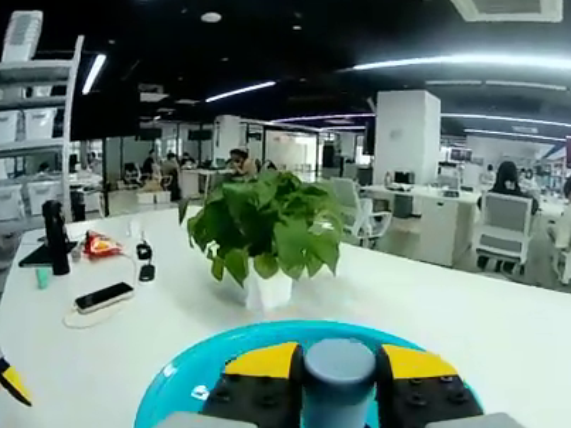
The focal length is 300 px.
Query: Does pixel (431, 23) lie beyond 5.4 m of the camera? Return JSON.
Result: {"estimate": false}
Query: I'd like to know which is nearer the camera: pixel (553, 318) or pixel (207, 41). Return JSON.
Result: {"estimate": "pixel (553, 318)"}
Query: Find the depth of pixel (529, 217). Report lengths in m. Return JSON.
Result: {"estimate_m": 1.78}
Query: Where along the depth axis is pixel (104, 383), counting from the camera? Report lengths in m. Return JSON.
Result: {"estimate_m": 0.36}
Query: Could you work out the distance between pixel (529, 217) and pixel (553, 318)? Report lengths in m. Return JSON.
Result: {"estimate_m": 1.84}
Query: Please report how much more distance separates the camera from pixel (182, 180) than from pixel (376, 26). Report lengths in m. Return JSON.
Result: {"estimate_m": 3.73}
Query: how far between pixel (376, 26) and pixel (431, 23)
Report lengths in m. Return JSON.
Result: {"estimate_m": 0.62}
